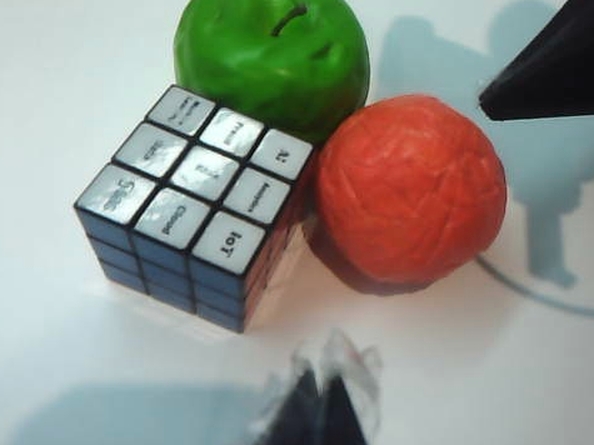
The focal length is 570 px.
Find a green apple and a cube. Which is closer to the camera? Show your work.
Green apple: pixel (270, 45), depth: about 20.3 cm
Cube: pixel (190, 216), depth: about 17.4 cm
Compare the depths: 17.4 < 20.3
Closer: cube
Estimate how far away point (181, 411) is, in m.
0.198
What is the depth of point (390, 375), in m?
0.219
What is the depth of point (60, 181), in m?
0.234
